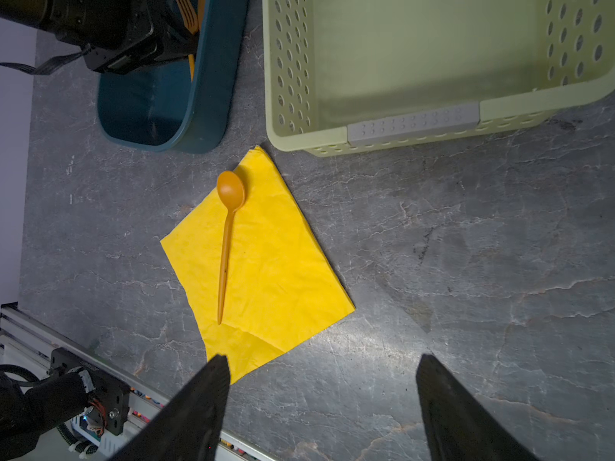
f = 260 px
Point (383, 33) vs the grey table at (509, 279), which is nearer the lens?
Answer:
It looks like the grey table at (509, 279) is nearer.
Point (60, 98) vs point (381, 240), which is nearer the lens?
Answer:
It looks like point (381, 240) is nearer.
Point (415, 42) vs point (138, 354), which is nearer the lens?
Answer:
It looks like point (415, 42) is nearer.
